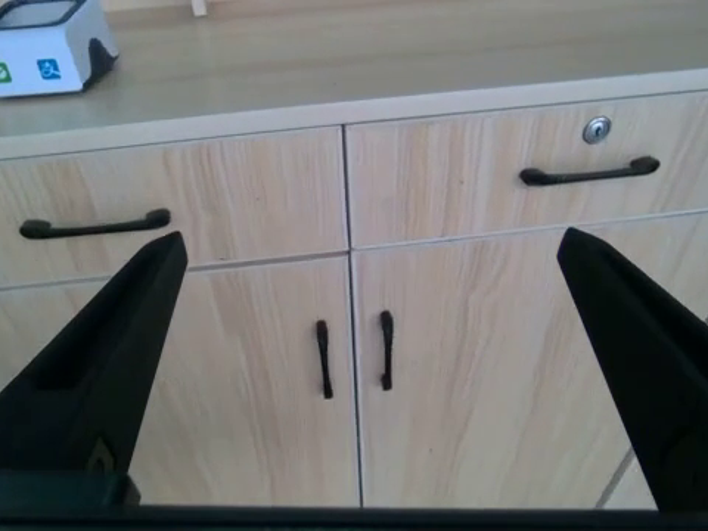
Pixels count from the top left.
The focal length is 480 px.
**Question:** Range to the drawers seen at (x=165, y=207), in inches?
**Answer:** 17.0

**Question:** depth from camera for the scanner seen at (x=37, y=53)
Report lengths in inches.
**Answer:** 16.2

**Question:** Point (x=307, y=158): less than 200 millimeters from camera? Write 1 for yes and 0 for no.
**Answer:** 0

